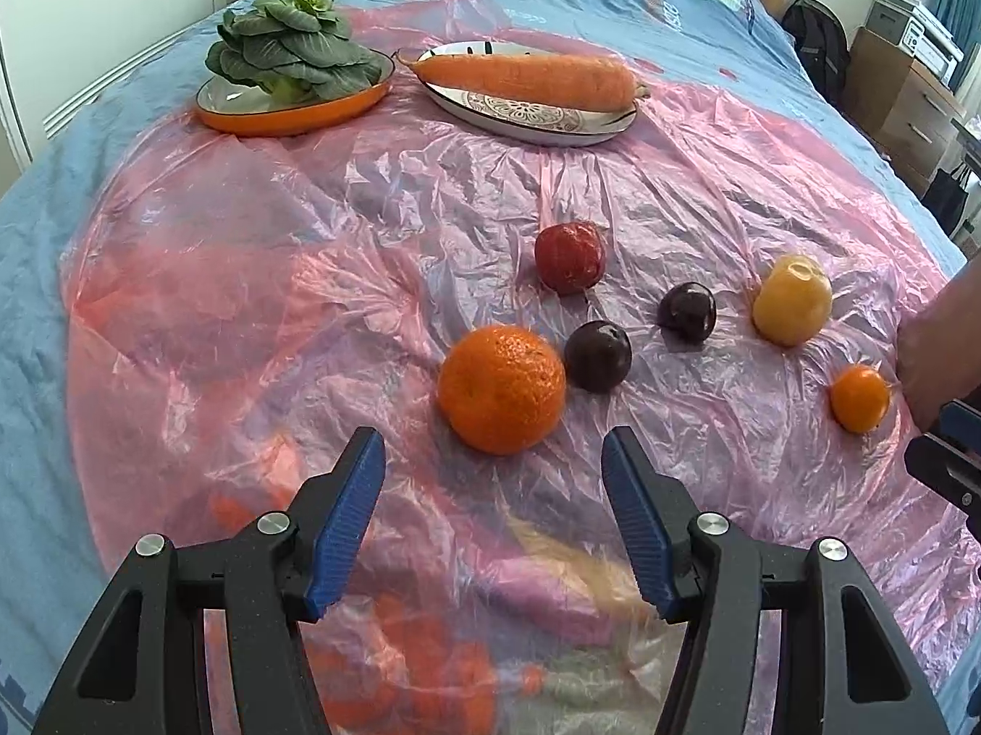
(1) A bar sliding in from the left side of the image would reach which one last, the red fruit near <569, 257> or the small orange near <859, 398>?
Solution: the small orange
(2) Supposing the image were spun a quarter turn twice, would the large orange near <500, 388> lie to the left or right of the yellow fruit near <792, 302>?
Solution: right
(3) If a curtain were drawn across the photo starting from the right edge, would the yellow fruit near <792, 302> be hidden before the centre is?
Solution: yes
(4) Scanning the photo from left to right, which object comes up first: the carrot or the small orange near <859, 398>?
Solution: the carrot
